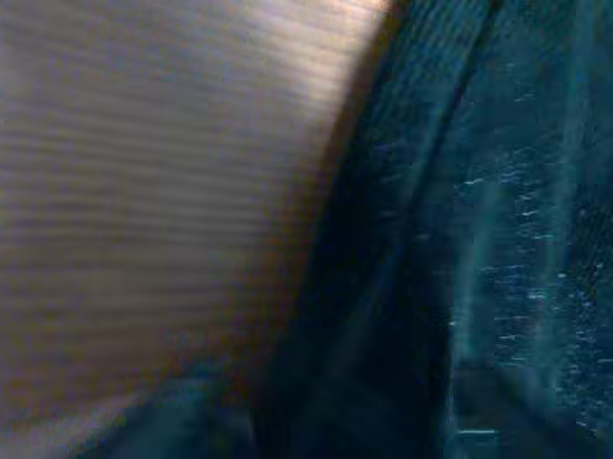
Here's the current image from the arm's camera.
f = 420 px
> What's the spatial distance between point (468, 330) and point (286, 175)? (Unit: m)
0.081
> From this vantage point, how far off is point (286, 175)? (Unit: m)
0.115
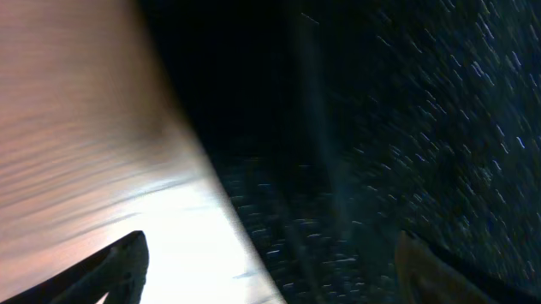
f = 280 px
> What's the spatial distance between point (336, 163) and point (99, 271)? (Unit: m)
0.136
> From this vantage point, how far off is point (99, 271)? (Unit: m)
0.070
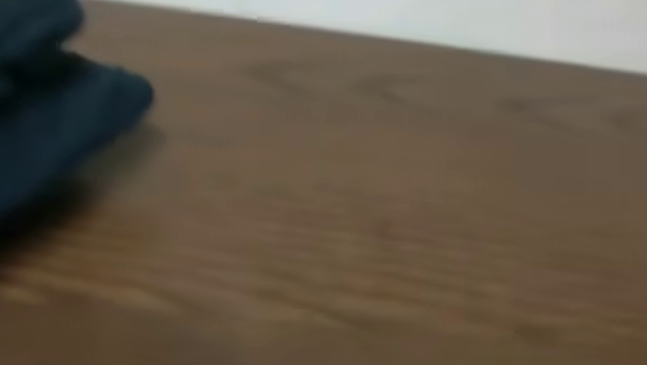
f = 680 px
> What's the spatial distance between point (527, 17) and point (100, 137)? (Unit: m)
0.404
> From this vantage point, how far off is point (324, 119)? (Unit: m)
0.480
